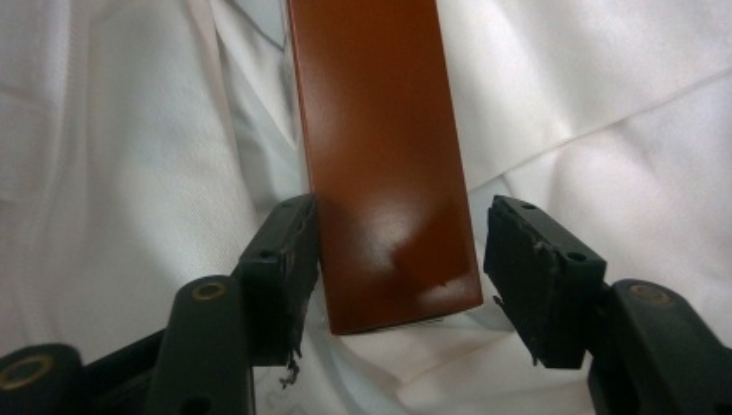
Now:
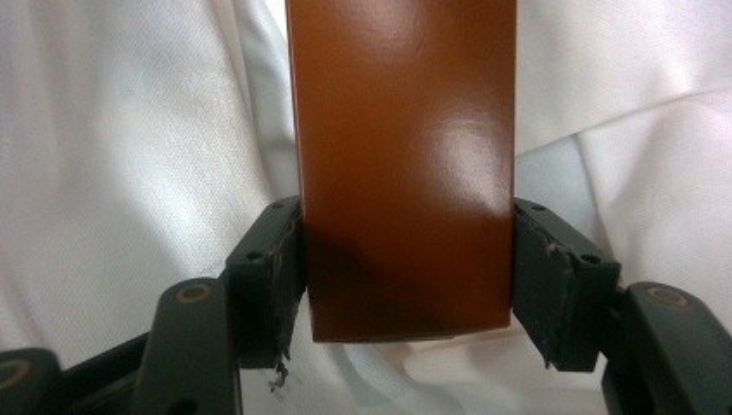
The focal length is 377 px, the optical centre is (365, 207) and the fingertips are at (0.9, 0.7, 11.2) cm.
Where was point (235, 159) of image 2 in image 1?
[236, 211]
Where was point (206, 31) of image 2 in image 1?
[210, 113]
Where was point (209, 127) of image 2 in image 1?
[214, 185]
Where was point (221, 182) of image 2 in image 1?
[225, 230]
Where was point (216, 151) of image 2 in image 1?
[221, 204]
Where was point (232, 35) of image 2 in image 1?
[227, 118]
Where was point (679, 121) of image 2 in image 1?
[570, 158]
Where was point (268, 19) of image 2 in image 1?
[254, 107]
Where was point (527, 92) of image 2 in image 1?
[461, 147]
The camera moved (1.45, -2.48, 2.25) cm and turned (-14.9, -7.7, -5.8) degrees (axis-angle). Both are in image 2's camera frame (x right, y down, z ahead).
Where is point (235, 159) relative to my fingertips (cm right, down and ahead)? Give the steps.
Same point in image 1: (236, 211)
Lens distortion: small
Without the rotation = (236, 211) rotated by (14.9, 7.7, 5.8) degrees = (292, 102)
Disparity in x = 292 − 235 = 57 px
Pixels from centre = 292 − 365 = -73 px
Depth = (focal length × move right − pixels from centre × move ahead) ÷ disparity = (377 × 1.45 − (-73) × 2.25) ÷ 57 = (546.65 − (-164.25)) ÷ 57 = 710.9 ÷ 57 = 12.5 cm
Right of the camera = (x − centre x) × depth ÷ focal length = (235 − 365) × 12.5 ÷ 377 = -4.3 cm
Down from the camera = (y − centre y) × depth ÷ focal length = (159 − 207) × 12.5 ÷ 377 = -1.6 cm
From the fingertips = (right, down, depth) − fingertips = (-4.3, -1.6, 12.5) − (0.9, 0.7, 11.2) = (-5.2, -2.3, 1.3) cm
Is that point where the fingertips would close? no
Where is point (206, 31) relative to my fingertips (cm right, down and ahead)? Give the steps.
Same point in image 1: (210, 113)
Lens distortion: small
Without the rotation = (210, 113) rotated by (14.9, 7.7, 5.8) degrees = (269, -8)
Disparity in x = 269 − 206 = 63 px
Pixels from centre = 269 − 365 = -96 px
Depth = (focal length × move right − pixels from centre × move ahead) ÷ disparity = (377 × 1.45 − (-96) × 2.25) ÷ 63 = (546.65 − (-216)) ÷ 63 = 762.65 ÷ 63 = 12.1 cm
Right of the camera = (x − centre x) × depth ÷ focal length = (206 − 365) × 12.1 ÷ 377 = -5.1 cm
Down from the camera = (y − centre y) × depth ÷ focal length = (31 − 207) × 12.1 ÷ 377 = -5.6 cm
From the fingertips = (right, down, depth) − fingertips = (-5.1, -5.6, 12.1) − (0.9, 0.7, 11.2) = (-6.0, -6.3, 0.9) cm
Is that point where the fingertips would close? no
